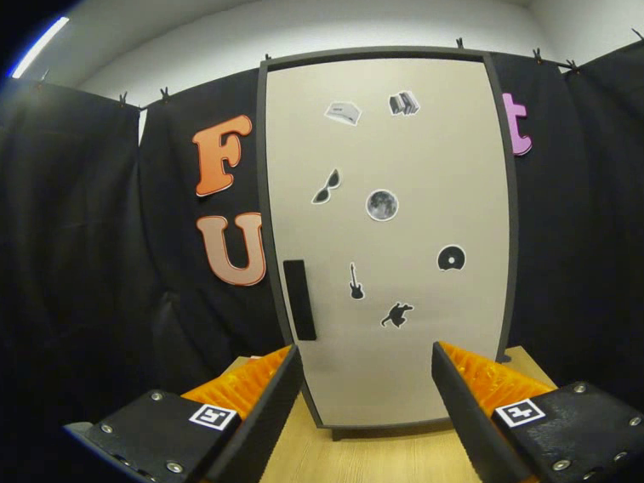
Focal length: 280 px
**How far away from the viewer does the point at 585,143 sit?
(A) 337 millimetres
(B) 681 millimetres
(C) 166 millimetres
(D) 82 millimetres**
B

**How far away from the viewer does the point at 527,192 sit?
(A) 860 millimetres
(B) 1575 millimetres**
A

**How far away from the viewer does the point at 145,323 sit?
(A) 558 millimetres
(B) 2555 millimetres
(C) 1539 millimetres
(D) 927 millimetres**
D

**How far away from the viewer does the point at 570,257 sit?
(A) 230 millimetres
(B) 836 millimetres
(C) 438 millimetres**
B

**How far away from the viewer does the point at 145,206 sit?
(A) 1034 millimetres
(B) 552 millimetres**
A

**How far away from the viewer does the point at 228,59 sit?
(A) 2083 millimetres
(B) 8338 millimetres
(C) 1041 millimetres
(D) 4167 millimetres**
C

